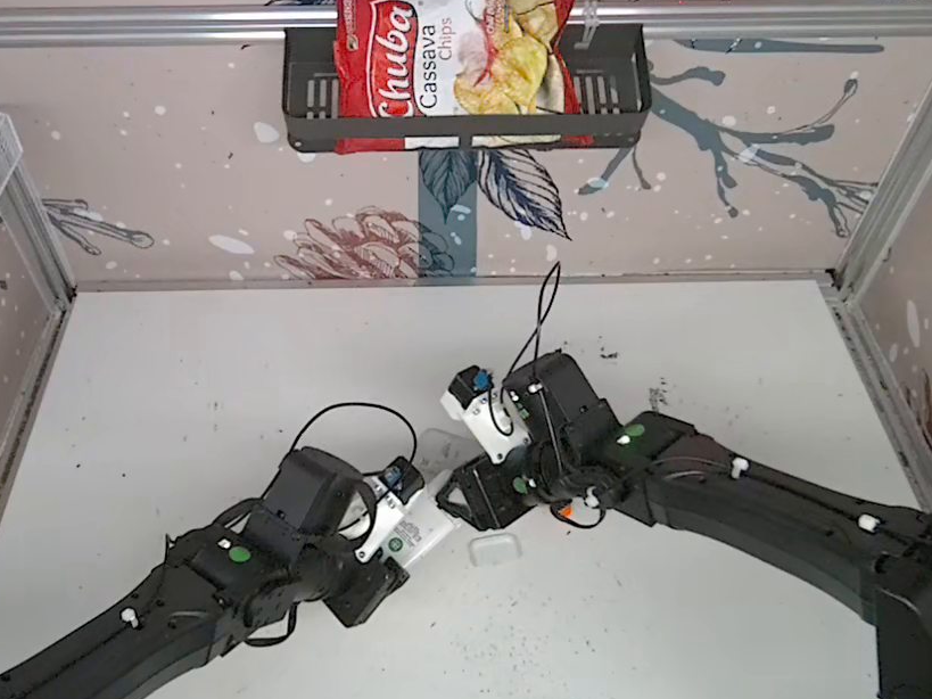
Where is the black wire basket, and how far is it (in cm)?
(615, 82), 96.0 cm
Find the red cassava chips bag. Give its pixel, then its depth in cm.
(406, 50), 88.5 cm
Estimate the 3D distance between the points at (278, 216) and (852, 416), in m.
0.83
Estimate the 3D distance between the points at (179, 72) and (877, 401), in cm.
101.0
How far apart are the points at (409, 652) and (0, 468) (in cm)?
60.6
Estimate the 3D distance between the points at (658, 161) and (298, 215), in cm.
50.9
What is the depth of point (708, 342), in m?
1.18
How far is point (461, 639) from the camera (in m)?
0.89
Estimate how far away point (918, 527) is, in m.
0.50
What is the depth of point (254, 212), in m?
1.18
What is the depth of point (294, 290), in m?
1.27
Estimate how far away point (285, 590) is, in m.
0.61
